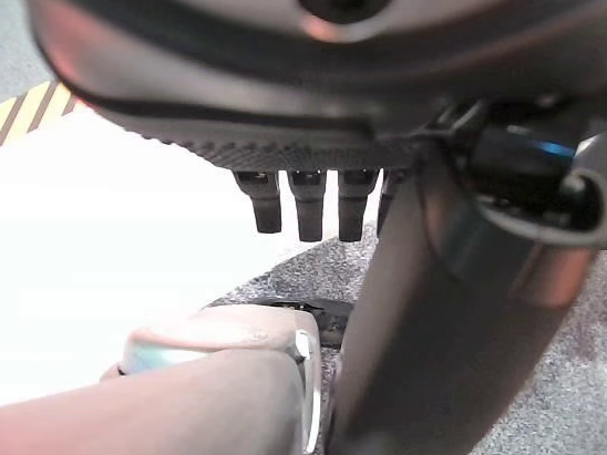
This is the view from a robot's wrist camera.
Question: Does the surface at [243, 189] lie farther from the camera than the surface at [564, 406]?
Answer: no

